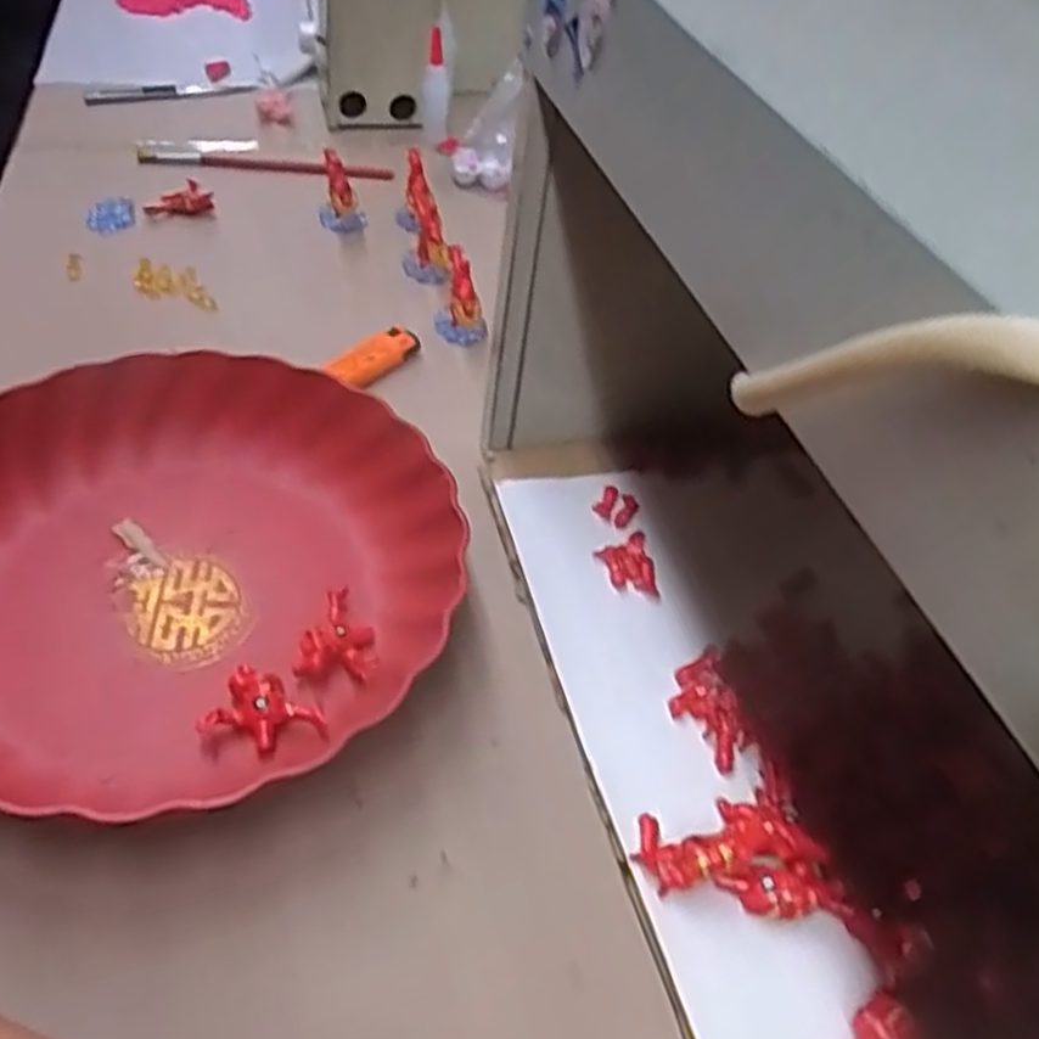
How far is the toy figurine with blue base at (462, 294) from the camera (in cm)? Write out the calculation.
Edge pixels: (449, 246), (471, 345)
Actual size ≈ 6.4 cm
Size in pixels = √((471 − 449)² + (345 − 246)²) = 101 px
Focal length ≈ 950 px
Distance from the camera = focal length × actual size / size in pixels = 950 × 6.4 / 101 = 60.2 cm
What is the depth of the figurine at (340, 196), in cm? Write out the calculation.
Edge pixels: (325, 149), (357, 231)
Actual size ≈ 6.5 cm
Size in pixels = √((357 − 325)² + (231 − 149)²) = 88 px
Distance from the camera = focal length × actual size / size in pixels = 950 × 6.5 / 88 = 70.2 cm
